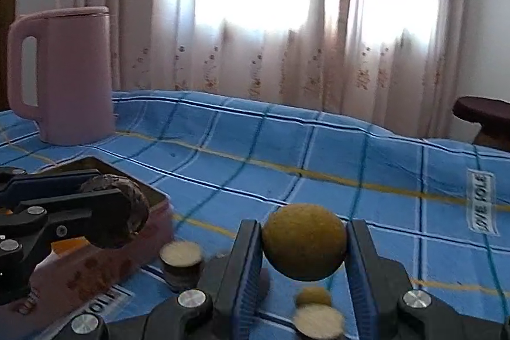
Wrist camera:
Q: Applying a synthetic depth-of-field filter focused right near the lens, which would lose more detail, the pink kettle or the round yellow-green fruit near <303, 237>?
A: the pink kettle
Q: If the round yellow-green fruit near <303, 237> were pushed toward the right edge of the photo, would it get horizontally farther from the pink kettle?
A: yes
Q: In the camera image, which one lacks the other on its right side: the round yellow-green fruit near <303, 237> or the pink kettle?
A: the round yellow-green fruit
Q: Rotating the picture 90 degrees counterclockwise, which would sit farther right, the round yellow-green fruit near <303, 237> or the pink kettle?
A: the round yellow-green fruit
